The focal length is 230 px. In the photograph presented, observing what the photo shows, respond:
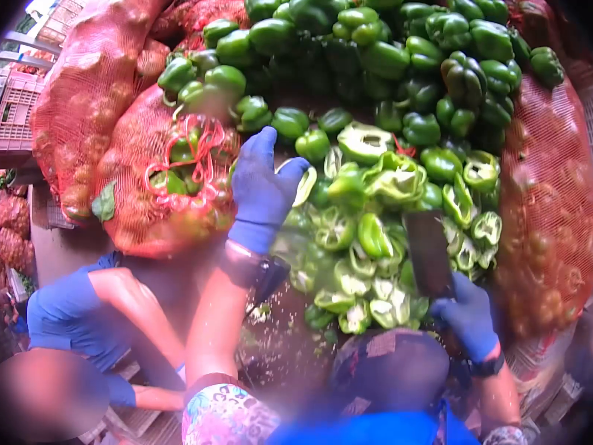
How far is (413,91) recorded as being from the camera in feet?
1.08

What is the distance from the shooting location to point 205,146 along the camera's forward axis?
433 millimetres

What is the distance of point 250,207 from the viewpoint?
0.29 meters

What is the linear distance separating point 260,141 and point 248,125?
154 millimetres

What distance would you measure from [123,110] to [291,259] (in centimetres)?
53.6

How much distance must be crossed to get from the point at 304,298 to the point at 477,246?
0.43m

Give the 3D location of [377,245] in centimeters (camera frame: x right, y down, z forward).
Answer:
(14.3, 3.9, 38.4)

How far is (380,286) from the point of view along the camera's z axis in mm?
457

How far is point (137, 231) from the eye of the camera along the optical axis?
1.272 ft

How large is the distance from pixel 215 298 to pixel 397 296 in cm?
34.7

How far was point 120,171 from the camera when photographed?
38.2 centimetres

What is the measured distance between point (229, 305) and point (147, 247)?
0.867 ft

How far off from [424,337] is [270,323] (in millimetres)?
410

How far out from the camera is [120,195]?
0.37 meters

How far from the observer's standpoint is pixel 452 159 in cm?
34.9

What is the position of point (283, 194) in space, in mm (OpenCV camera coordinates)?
(-16, -35, 286)

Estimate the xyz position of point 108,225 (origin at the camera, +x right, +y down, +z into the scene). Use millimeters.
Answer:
(-417, 3, 380)

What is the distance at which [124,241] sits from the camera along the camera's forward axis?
0.39 m
